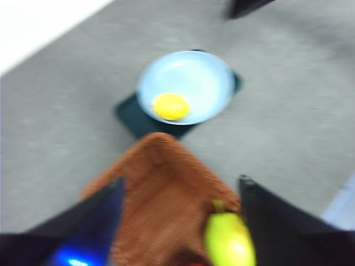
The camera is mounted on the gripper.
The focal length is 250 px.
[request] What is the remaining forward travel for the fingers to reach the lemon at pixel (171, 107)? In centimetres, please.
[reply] About 36.9cm, forward only.
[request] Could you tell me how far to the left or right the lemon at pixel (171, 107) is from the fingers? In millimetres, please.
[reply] Something like 21mm to the left.
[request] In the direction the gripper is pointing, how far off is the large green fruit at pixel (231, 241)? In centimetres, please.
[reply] Estimated 15.6cm.
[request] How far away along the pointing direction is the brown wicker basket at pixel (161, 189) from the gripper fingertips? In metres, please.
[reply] About 0.287m along the axis.
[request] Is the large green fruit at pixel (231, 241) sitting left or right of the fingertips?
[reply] right
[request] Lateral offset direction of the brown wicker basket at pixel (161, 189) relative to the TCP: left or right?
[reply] Going by the photo, left.
